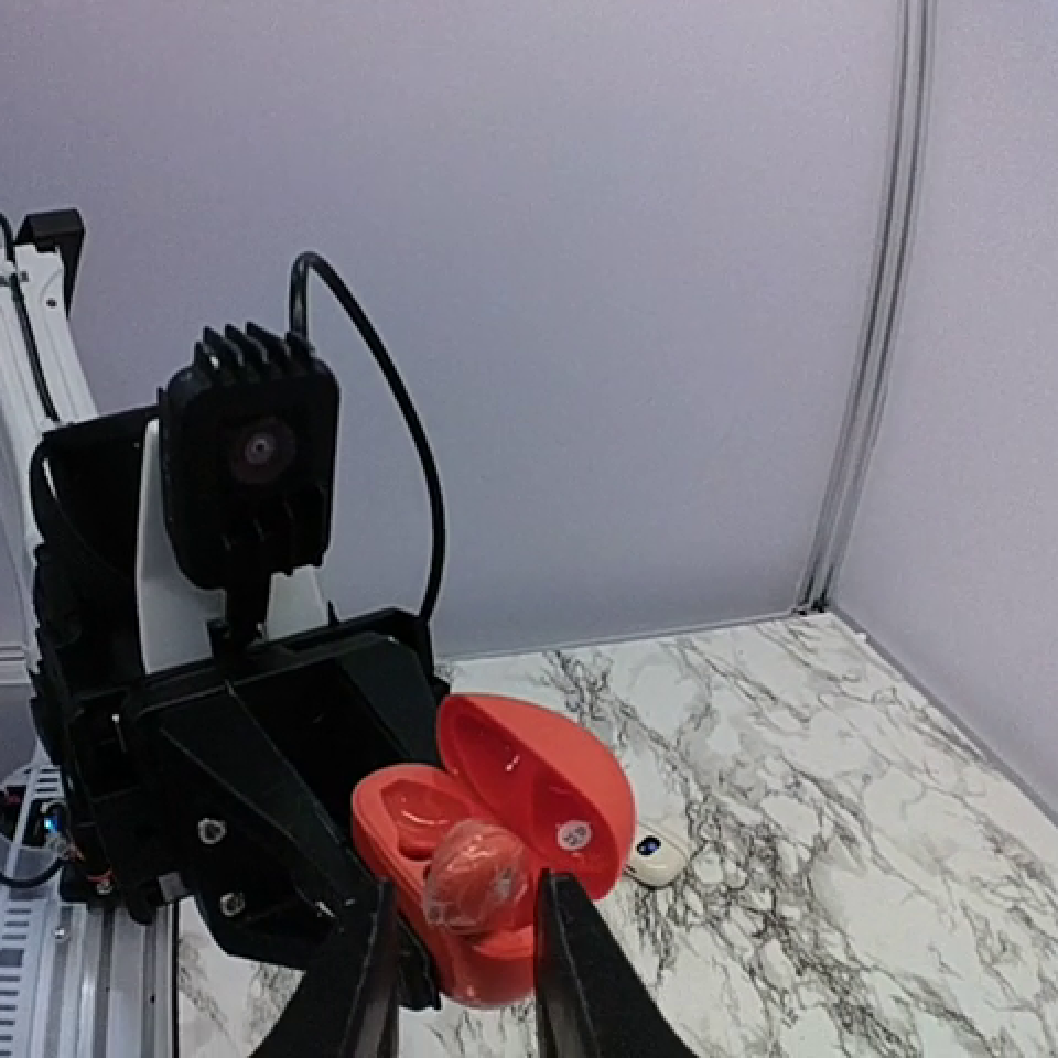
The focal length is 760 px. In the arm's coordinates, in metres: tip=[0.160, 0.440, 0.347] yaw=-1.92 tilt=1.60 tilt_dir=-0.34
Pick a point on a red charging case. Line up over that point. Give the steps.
Red charging case: at (527, 770)
Going straight down, the gripper lands at: (462, 975)
Offset right in the image ≈ 0.009 m
Offset up in the image ≈ 0.030 m
Image right, in the arm's axes = (cos(yaw), sin(yaw)) = (cos(-1.92), sin(-1.92)) = (-0.342, -0.940)
Image up, in the arm's axes = (-sin(yaw), cos(yaw)) = (0.940, -0.342)
Move = offset right × image right + offset up × image up = 0.009 × (-0.342, -0.940) + 0.030 × (0.940, -0.342) = (0.025, -0.019) m
Goal = tip + move = (0.160, 0.440) + (0.025, -0.019) = (0.185, 0.421) m
Length of the move = √(0.025² + (-0.019)²) = 0.031 m
Lined up to begin with (within 0.02 m)? 0.031 ≥ 0.02, so no
